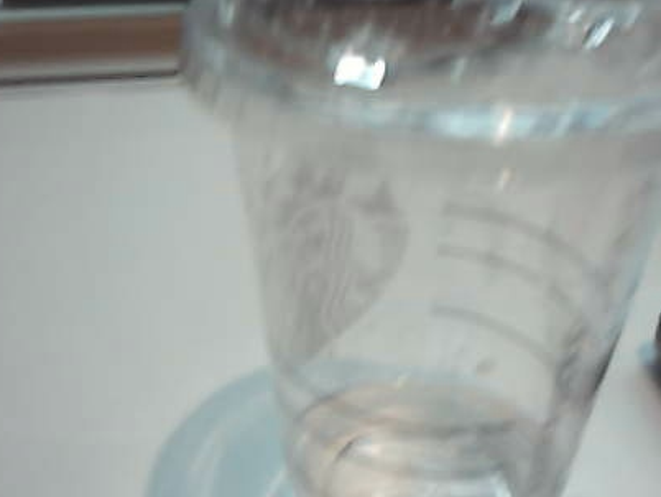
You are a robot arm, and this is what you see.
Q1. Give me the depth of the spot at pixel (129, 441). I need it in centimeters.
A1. 24.5

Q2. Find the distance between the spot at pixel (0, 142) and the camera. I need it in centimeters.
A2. 43.0

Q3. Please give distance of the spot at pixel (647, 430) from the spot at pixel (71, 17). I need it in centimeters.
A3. 55.4

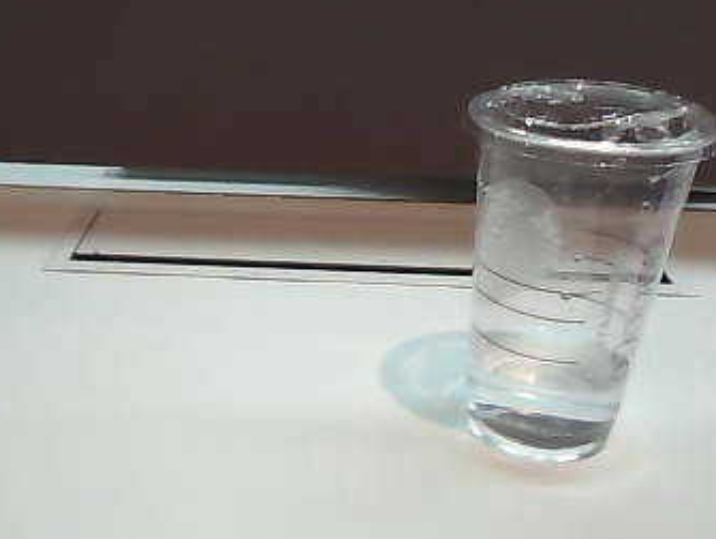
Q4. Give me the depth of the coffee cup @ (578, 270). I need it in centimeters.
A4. 39.0

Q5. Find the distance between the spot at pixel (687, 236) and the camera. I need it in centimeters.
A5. 72.0

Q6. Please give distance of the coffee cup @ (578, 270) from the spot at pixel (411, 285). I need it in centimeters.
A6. 22.9

